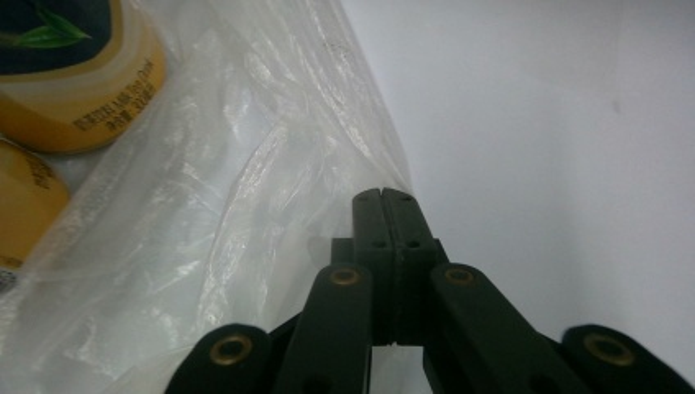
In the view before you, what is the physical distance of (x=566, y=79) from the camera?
139 millimetres

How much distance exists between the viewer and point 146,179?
10.2 centimetres

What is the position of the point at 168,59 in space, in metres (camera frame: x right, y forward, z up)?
(-0.068, 0.133, 0.052)

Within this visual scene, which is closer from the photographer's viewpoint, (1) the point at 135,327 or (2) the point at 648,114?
(1) the point at 135,327

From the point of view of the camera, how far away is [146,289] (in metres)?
0.095

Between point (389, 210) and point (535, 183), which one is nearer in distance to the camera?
point (389, 210)

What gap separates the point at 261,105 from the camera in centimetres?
12.1

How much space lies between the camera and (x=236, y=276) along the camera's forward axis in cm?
9.9

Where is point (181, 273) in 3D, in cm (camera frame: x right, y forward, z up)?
(-4.6, 9.7, -2.1)

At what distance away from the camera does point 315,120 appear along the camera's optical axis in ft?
0.402

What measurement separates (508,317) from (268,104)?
0.097 meters

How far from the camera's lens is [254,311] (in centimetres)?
9.7

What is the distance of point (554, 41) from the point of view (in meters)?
0.146

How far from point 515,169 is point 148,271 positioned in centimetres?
12.2

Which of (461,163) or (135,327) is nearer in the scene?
(135,327)

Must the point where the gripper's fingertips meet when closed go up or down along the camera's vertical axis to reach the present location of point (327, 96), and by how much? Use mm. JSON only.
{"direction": "up", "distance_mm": 43}

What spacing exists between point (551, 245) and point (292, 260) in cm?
8.5

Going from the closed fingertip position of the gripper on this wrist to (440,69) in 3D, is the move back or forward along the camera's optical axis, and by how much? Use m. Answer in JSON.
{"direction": "forward", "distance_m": 0.029}

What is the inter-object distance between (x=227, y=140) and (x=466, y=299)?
3.37 inches

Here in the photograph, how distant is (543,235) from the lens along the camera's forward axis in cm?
11.8

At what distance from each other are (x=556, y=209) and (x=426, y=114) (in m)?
0.056

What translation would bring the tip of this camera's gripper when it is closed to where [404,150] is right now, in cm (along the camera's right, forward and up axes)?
(1.0, 1.3, 2.4)

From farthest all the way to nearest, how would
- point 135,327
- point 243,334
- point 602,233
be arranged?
point 602,233
point 135,327
point 243,334

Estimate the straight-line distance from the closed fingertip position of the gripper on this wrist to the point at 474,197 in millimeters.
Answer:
36

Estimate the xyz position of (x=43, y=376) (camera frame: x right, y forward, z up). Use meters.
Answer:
(-0.074, 0.086, -0.044)

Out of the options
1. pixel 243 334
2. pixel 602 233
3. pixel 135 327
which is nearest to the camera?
pixel 243 334

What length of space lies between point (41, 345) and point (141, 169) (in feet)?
0.163
